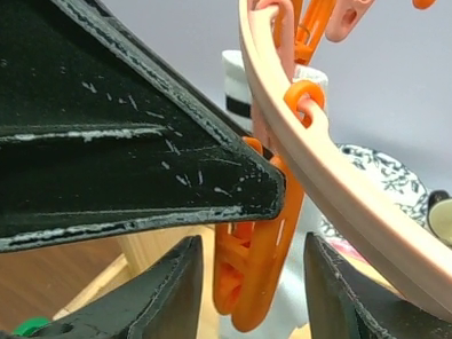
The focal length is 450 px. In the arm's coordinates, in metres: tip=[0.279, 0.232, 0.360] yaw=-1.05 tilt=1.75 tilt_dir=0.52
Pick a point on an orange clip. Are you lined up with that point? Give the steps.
Orange clip: pixel (251, 249)
Where the gripper would land if lowered straight down: (252, 244)
Offset right in the image ≈ 0.000 m
Offset up in the image ≈ -0.012 m
Image right, in the arm's axes = (cos(yaw), sin(yaw)) = (cos(-1.05), sin(-1.05)) = (0.498, -0.867)
Image up, in the arm's axes = (-sin(yaw), cos(yaw)) = (0.867, 0.498)
Move = offset right × image right + offset up × image up = 0.000 × (0.498, -0.867) + (-0.012) × (0.867, 0.498) = (-0.010, -0.006) m
New position = tip + move = (0.279, 0.232) + (-0.010, -0.006) = (0.269, 0.226) m
Length of the move = √((-0.010)² + (-0.006)²) = 0.012 m
Lined up (within 0.02 m)? 0.012 < 0.02, so yes
